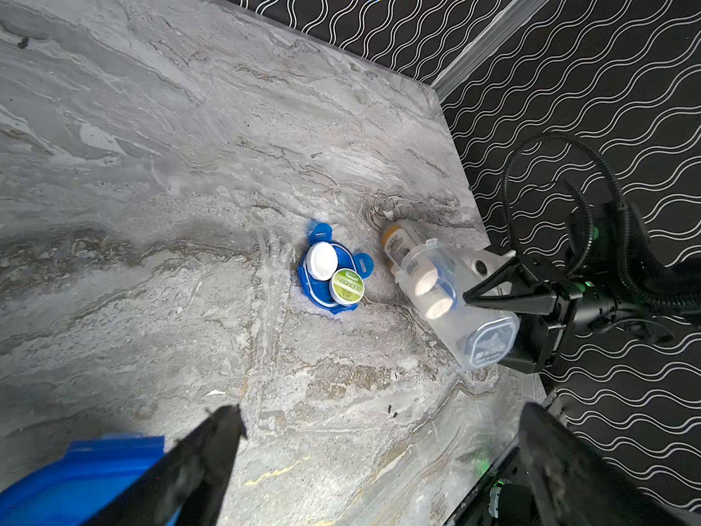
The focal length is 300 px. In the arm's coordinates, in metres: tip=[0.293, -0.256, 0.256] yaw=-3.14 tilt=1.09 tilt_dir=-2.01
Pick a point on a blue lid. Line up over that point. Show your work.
Blue lid: at (61, 495)
Spot straight below the gripper: (205, 417)
Offset right in the picture: about -0.073 m
Offset up in the picture: about -0.024 m
Picture right, in the arm's axes = (cos(yaw), sin(yaw)) = (cos(-3.14), sin(-3.14)) = (-1.000, -0.002)
Picture up, in the arm's axes = (-sin(yaw), cos(yaw)) = (0.002, -1.000)
Move = offset right * picture right + offset up * picture up = -0.073 * (-1.000, -0.002) + (-0.024) * (0.002, -1.000) = (0.073, 0.024) m
Target = tip + move = (0.293, -0.256) + (0.073, 0.024) = (0.366, -0.232) m
Distance to move = sqrt(0.073^2 + 0.024^2) = 0.077 m
Already lined up (within 0.02 m)? 0.077 >= 0.02, so no
